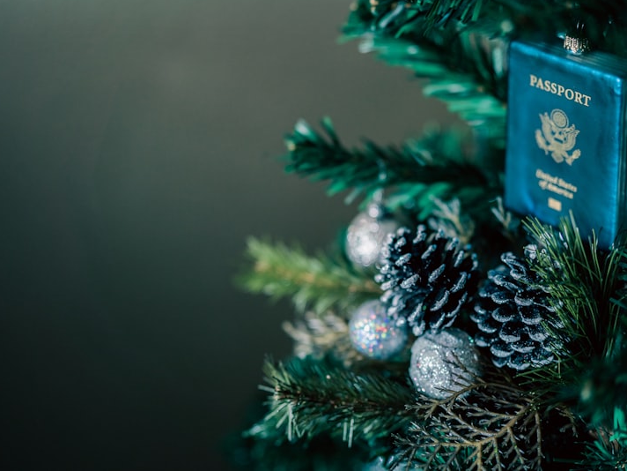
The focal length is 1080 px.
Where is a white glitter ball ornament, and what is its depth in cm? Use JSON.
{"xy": [443, 362], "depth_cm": 47.1}
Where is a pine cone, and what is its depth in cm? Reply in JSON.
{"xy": [516, 317], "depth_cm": 46.0}
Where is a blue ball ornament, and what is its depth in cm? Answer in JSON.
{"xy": [376, 332], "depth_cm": 51.2}
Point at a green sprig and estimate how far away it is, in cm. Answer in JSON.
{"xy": [332, 402], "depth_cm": 47.6}
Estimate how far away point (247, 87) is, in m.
0.766
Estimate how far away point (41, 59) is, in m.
0.636
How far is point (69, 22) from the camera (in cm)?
63.7
